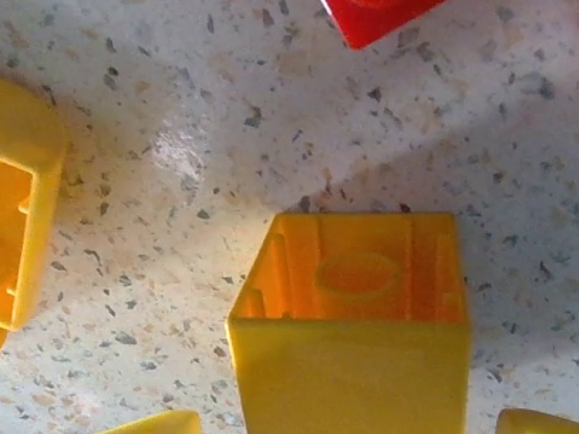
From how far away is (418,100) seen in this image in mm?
86

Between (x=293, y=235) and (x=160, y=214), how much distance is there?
26 millimetres

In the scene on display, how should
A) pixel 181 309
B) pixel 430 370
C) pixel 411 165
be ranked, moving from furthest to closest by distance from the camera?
pixel 181 309 → pixel 411 165 → pixel 430 370

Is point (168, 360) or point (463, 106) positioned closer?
point (463, 106)

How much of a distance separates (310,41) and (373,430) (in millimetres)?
58

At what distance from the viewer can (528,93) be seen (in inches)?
3.24

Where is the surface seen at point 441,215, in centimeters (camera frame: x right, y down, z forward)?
(2.6, 0.0, 9.4)

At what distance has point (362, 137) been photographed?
91 mm

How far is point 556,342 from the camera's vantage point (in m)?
0.102

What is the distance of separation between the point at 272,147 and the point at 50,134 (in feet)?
0.111

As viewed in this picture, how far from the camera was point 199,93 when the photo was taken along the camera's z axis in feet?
0.304

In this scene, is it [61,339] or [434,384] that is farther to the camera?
[61,339]

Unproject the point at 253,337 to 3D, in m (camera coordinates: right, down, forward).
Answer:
(-0.005, 0.016, 0.074)

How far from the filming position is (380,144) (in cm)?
9.1

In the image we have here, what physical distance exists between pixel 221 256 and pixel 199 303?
13 mm

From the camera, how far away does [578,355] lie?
102 mm

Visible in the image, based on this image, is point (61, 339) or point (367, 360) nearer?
point (367, 360)

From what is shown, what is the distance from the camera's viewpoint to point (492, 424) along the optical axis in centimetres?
11.5

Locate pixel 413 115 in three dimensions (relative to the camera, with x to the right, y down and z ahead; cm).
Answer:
(2.0, -1.6, 8.7)

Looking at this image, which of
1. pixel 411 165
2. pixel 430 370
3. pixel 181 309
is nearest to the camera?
pixel 430 370

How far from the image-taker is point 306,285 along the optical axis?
93 millimetres

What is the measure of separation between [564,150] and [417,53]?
0.028 meters
